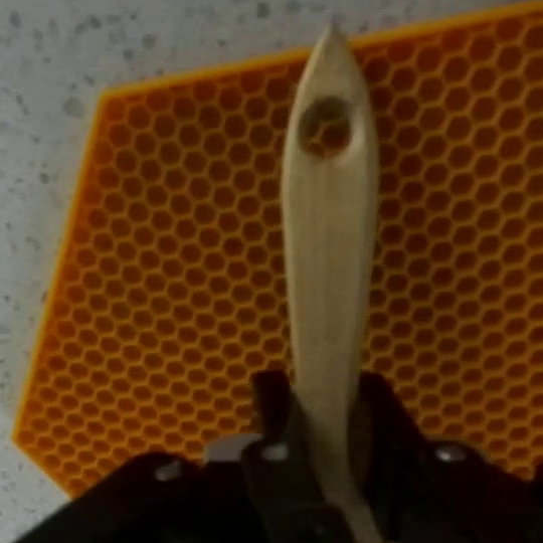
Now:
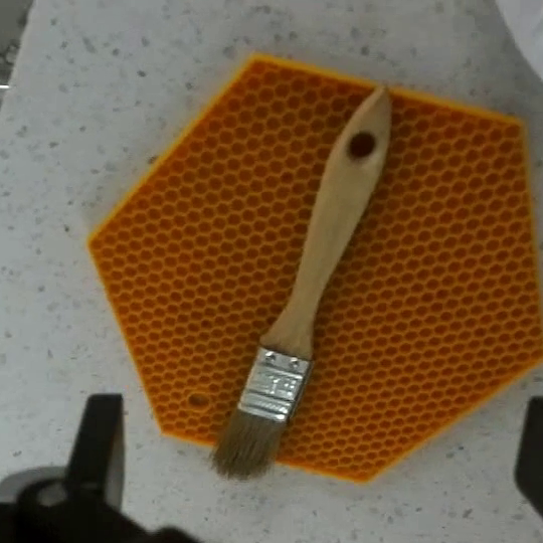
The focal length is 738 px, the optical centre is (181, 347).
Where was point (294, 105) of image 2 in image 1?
[191, 139]
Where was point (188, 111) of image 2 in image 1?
[59, 212]
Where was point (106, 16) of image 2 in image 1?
out of view
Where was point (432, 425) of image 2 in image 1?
out of view
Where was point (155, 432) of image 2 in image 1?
out of view
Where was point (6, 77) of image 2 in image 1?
out of view
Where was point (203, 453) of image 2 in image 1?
out of view
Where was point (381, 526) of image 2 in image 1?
out of view
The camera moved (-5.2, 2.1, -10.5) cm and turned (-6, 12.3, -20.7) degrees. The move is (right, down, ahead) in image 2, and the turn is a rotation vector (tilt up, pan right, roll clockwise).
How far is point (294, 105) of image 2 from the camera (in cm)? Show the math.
Match in image 1: (191, 139)
Lens distortion: small
With the camera's turn undone = (191, 139) rotated by (6, -12.3, 20.7) degrees = (123, 41)
Disparity in x = 123 - 294 = -171 px
Pixels from centre = 123 - 181 = -58 px
Depth = (focal length * move right - pixels from centre * move ahead) / disparity = (738 * (-5.2) - (-58) * (-10.5)) / (-171) = (-3837.6 - 609) / (-171) = -4446.6 / (-171) = 26.0 cm
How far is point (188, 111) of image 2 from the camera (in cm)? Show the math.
Match in image 1: (59, 212)
Lens distortion: small
With the camera's turn undone = (59, 212) rotated by (6, -12.3, 20.7) degrees = (-38, 54)
Disparity in x = -38 - 188 = -226 px
Pixels from centre = -38 - 181 = -219 px
Depth = (focal length * move right - pixels from centre * move ahead) / disparity = (738 * (-5.2) - (-219) * (-10.5)) / (-226) = (-3837.6 - 2299.5) / (-226) = -6137.1 / (-226) = 27.2 cm
